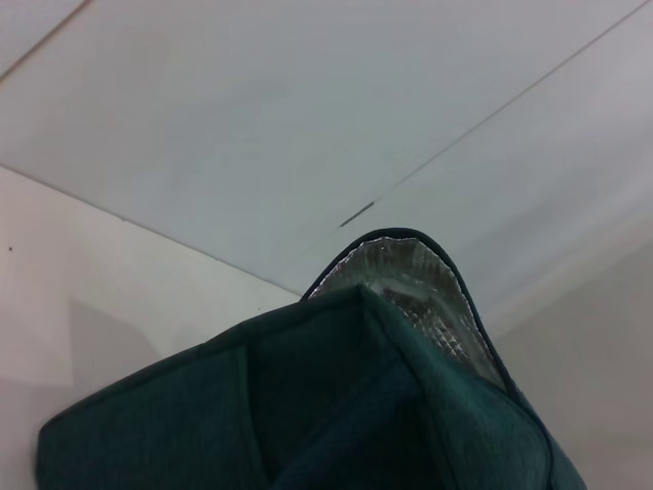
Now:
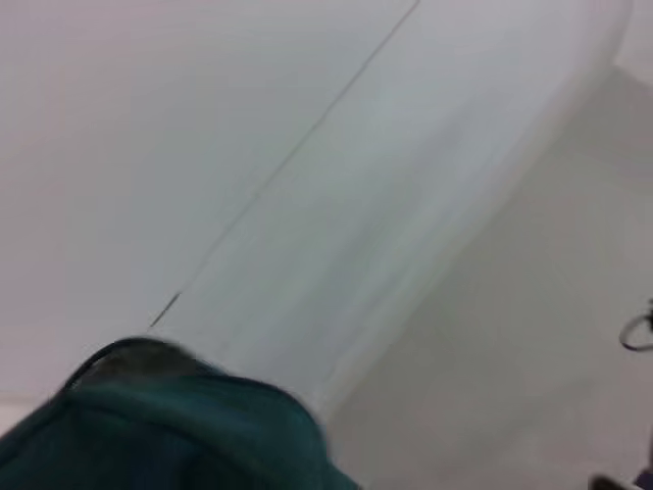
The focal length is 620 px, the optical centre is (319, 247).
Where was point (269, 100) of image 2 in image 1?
[533, 23]
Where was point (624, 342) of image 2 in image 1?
out of view
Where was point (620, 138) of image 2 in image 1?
out of view
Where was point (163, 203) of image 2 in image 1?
[394, 109]
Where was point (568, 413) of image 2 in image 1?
out of view
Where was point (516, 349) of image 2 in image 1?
out of view
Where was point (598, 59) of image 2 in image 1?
out of view
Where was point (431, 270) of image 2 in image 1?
[609, 252]
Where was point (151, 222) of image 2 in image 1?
[376, 125]
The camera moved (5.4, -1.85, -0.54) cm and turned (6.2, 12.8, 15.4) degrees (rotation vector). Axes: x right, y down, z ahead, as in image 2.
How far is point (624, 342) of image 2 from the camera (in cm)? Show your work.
In image 1: out of view, so can't triangulate
Depth ≈ 161.7 cm
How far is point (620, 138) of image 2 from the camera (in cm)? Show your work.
In image 1: out of view, so can't triangulate
Depth ≈ 172.8 cm
